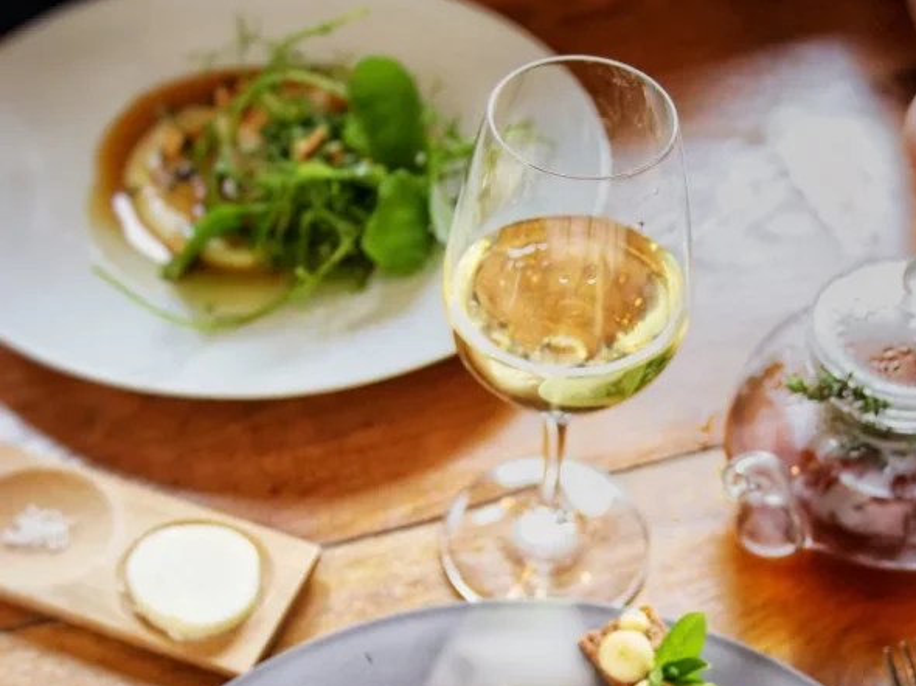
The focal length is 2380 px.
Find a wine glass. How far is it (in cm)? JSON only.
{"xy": [567, 312], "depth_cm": 70.0}
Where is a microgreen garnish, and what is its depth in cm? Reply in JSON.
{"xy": [317, 173], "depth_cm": 83.1}
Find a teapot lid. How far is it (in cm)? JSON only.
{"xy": [915, 342], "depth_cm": 72.2}
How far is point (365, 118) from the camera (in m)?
0.857
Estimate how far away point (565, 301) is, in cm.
70.2
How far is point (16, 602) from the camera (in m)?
0.744
